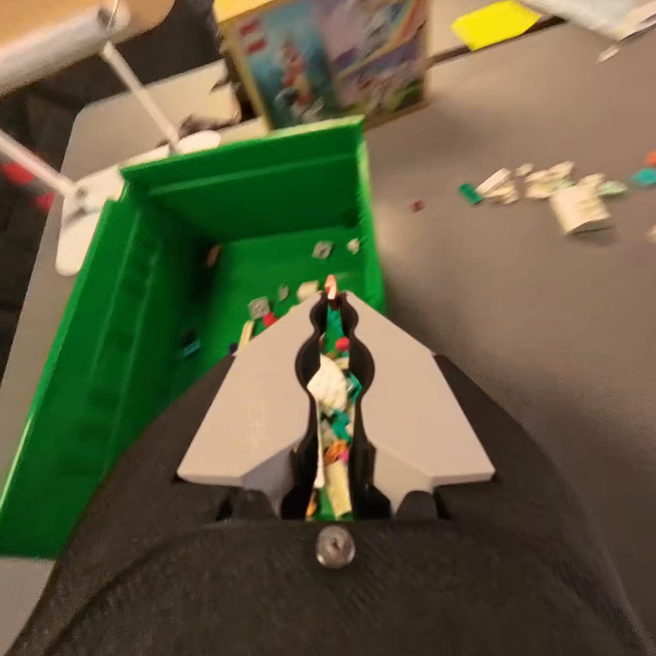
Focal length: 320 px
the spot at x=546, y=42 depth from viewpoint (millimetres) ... 385
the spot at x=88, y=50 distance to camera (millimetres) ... 273
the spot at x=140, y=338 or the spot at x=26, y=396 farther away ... spot at x=26, y=396
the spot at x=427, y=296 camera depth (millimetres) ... 282
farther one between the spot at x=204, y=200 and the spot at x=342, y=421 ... spot at x=204, y=200
